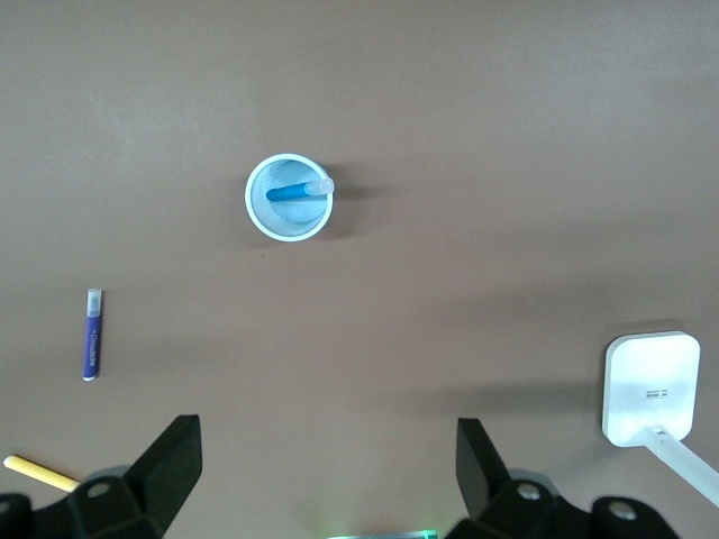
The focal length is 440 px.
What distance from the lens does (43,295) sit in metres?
0.57

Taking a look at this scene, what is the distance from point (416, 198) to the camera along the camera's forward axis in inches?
21.33

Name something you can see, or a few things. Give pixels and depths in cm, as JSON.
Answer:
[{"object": "stalk", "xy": [684, 459], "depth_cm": 53.7}, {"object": "blue cup", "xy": [285, 226], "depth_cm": 51.3}]

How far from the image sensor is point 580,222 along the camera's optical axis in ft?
1.80

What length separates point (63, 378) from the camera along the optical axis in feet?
1.99

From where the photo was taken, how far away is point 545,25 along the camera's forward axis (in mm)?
492

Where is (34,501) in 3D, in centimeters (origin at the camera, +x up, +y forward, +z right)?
(-35.1, 65.8, -50.0)

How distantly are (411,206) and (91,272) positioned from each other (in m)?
0.43

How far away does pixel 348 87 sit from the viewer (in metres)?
0.51

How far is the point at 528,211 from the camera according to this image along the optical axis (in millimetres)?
545

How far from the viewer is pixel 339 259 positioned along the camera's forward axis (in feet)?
1.84

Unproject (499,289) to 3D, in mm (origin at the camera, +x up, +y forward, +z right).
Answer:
(-23, 571, 180)

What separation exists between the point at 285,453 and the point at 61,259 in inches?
15.91

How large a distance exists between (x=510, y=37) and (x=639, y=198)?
25.5cm

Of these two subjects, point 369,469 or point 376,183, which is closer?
point 376,183

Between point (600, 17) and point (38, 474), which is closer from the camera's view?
point (600, 17)

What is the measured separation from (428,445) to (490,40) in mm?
538

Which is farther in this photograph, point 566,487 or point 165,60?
point 566,487
